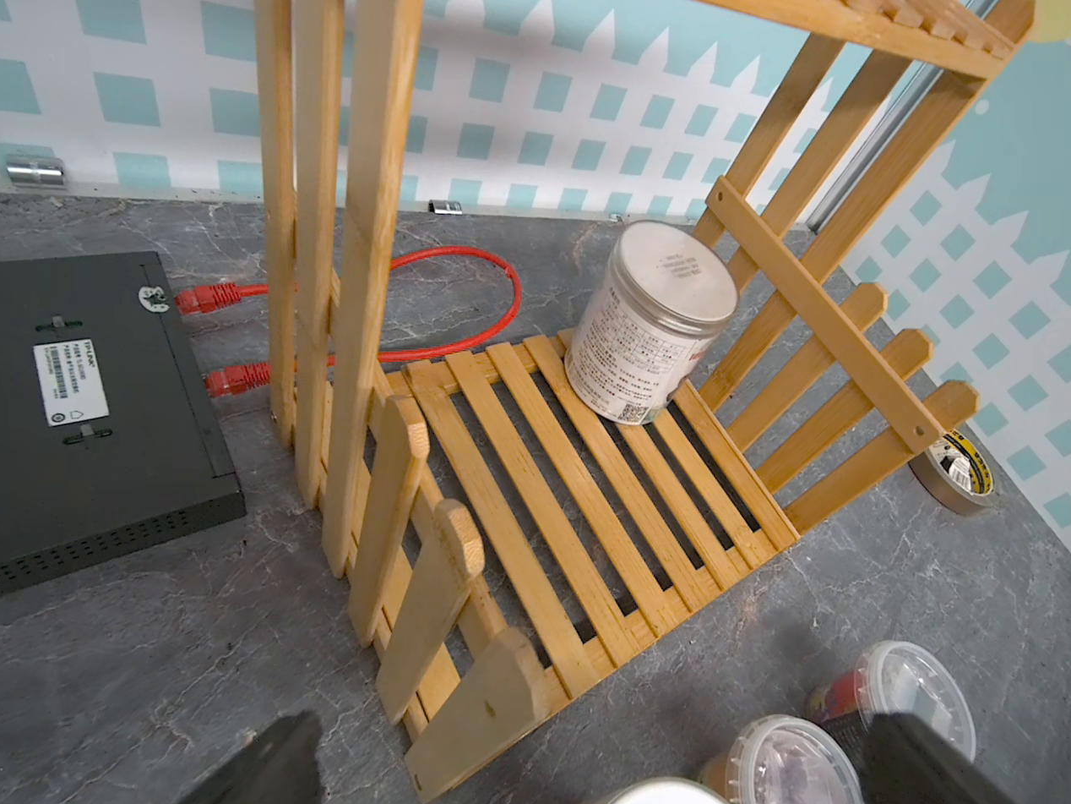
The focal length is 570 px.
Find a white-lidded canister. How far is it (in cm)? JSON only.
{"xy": [665, 300], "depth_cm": 33.0}
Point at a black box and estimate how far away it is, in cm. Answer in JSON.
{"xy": [79, 455], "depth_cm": 25.1}
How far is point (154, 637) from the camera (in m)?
0.247
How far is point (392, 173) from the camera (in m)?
0.133
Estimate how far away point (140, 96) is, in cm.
36.3
